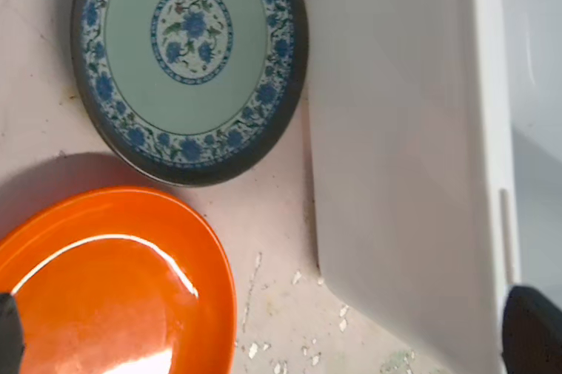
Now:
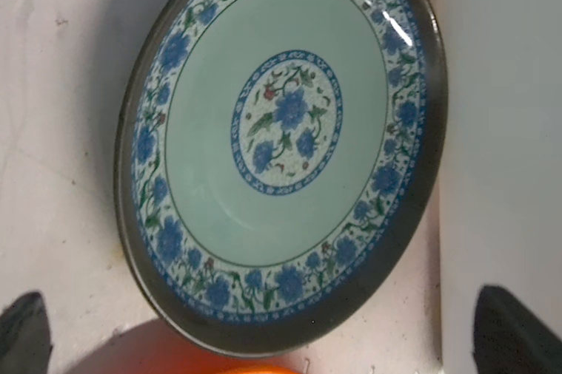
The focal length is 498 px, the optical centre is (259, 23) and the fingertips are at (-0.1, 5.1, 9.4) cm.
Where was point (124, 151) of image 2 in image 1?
[77, 12]
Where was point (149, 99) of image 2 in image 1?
out of view
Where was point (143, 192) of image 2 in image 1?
[88, 45]
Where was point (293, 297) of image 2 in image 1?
[192, 159]
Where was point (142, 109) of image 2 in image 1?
out of view
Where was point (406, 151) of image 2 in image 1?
[280, 75]
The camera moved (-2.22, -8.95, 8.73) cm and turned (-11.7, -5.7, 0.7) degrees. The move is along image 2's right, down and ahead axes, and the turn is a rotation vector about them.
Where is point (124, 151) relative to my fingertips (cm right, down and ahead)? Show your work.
Same point in image 1: (77, 12)
Lens distortion: small
With the camera's turn undone = (77, 12) rotated by (11.7, 5.7, -0.7) degrees = (127, -88)
Disparity in y = -88 - 151 = -239 px
Pixels from centre = -88 - 23 = -111 px
Depth = (focal length * move down - pixels from centre * move ahead) / disparity = (498 * (-8.95) - (-111) * 8.73) / (-239) = (-4457.1 - (-969.03)) / (-239) = -3488.07 / (-239) = 14.6 cm
Right of the camera: about -3.9 cm
Down from the camera: about 3.5 cm
From the fingertips = (right, down, depth) - fingertips = (-3.9, 3.5, 14.6) - (-0.1, 5.1, 9.4) = (-3.8, -1.6, 5.2) cm
Would closing now pinch that exact spot? no
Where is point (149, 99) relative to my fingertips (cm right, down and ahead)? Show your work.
Same point in image 1: out of view, so can't triangulate
Depth by eye: about 15.9 cm
Right of the camera: about -3.5 cm
Down from the camera: about 2.2 cm
From the fingertips = (right, down, depth) - fingertips = (-3.5, 2.2, 15.9) - (-0.1, 5.1, 9.4) = (-3.4, -2.9, 6.5) cm
Would closing now pinch that exact spot? no
